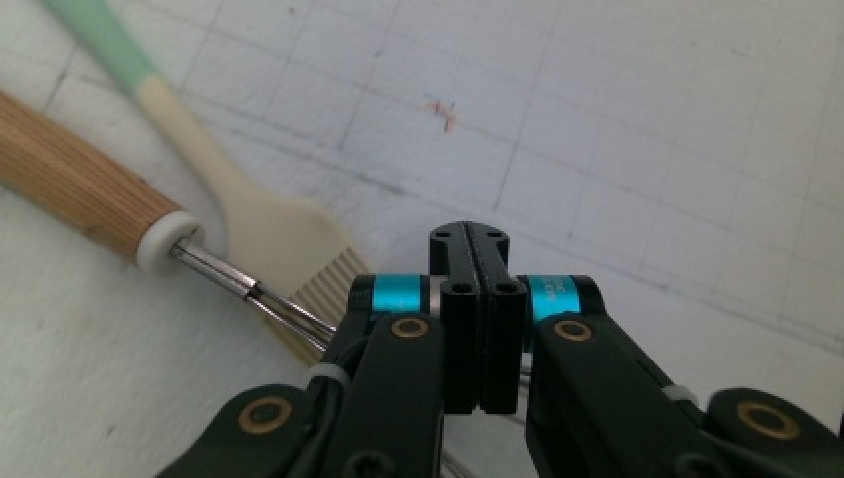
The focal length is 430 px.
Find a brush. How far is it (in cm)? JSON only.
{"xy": [289, 243], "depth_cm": 11.8}
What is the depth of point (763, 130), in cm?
13.9
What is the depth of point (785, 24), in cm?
14.4
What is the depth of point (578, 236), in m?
0.129
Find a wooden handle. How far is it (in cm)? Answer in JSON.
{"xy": [68, 178], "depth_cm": 10.7}
